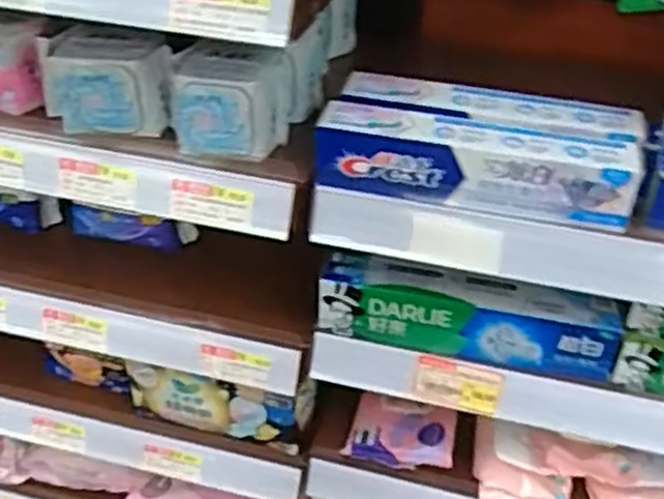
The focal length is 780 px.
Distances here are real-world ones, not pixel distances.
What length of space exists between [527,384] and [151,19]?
1.296ft

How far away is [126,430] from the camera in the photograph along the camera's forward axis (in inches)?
32.02

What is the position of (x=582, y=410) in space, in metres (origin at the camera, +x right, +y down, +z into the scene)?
(0.202, 0.130, 0.631)

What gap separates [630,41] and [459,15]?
0.528 ft

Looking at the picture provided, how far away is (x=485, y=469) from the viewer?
2.380 ft

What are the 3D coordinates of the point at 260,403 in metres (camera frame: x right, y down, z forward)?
(-0.069, 0.147, 0.753)

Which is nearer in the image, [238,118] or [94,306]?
[238,118]

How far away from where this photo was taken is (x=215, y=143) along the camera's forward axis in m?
0.58

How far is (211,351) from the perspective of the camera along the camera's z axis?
0.69m

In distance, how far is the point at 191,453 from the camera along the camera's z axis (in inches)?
31.94

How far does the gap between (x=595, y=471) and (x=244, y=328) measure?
338 millimetres

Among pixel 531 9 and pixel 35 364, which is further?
pixel 35 364

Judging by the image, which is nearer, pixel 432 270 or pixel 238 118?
pixel 238 118

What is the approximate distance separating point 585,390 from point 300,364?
0.24 metres

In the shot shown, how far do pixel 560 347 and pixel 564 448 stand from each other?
0.497ft

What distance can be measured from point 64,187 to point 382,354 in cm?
28.4

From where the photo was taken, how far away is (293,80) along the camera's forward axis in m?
0.60

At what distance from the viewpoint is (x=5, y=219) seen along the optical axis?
78.8 cm

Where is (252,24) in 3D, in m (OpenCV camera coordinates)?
(-0.048, -0.136, 0.475)

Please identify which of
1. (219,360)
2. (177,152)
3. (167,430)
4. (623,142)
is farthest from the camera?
(167,430)

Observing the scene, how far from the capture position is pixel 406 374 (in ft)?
2.12

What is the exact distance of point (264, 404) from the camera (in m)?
0.75

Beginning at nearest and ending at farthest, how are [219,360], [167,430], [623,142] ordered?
[623,142]
[219,360]
[167,430]
